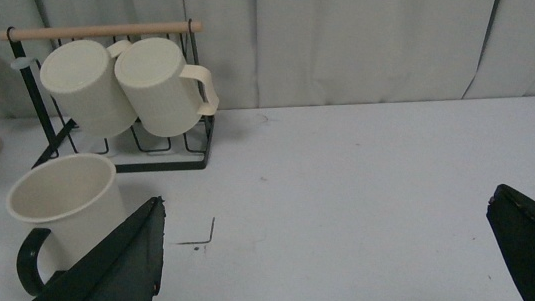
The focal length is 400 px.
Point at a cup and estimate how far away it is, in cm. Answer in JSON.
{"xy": [76, 72], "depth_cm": 42.9}
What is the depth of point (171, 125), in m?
0.479
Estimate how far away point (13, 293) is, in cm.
37.5
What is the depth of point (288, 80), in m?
0.627
